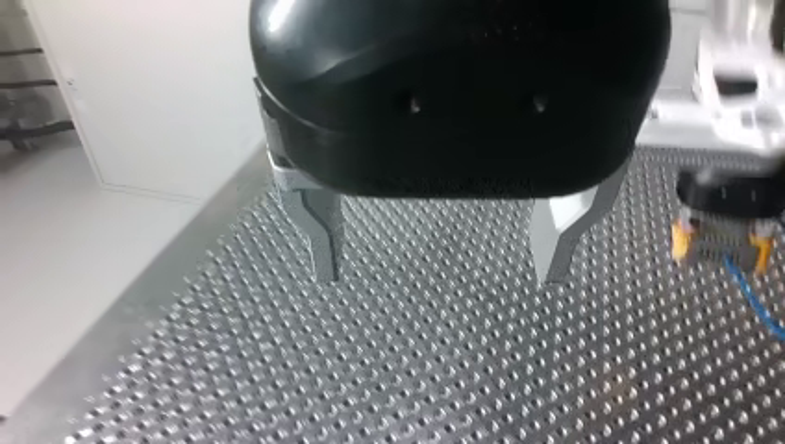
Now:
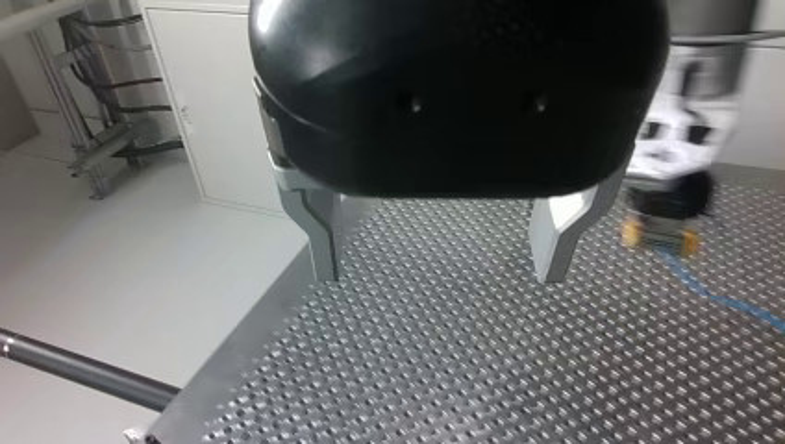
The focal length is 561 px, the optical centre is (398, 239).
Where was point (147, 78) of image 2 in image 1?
[28, 49]
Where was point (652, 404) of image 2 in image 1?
[598, 406]
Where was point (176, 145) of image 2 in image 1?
[69, 125]
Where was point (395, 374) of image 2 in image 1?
[287, 387]
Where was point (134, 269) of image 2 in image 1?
[18, 265]
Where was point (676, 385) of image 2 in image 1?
[624, 381]
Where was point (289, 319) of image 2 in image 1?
[155, 322]
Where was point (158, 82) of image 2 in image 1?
[40, 53]
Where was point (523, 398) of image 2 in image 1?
[445, 408]
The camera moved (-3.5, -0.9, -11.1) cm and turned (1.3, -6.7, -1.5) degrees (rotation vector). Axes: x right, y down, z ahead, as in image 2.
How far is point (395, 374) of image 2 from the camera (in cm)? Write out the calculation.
Match in image 1: (287, 387)
Lens distortion: small
With the camera's turn undone = (287, 387) rotated by (-1.3, 6.7, 1.5) degrees = (350, 396)
Parallax in x = 350 - 395 = -45 px
Pixels from centre = 350 - 398 = -48 px
Depth = (focal length · move right - pixels from centre · move ahead) / parallax = (561 · (-3.5) - (-48) · (-11.1)) / (-45) = (-1963.5 - 532.8) / (-45) = -2496.3 / (-45) = 55.5 cm
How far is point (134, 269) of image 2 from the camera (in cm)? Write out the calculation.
Match in image 1: (18, 265)
Lens distortion: small
With the camera's turn undone = (18, 265) rotated by (-1.3, 6.7, 1.5) degrees = (106, 267)
Parallax in x = 106 - 134 = -28 px
Pixels from centre = 106 - 398 = -292 px
Depth = (focal length · move right - pixels from centre · move ahead) / parallax = (561 · (-3.5) - (-292) · (-11.1)) / (-28) = (-1963.5 - 3241.2) / (-28) = -5204.7 / (-28) = 185.9 cm
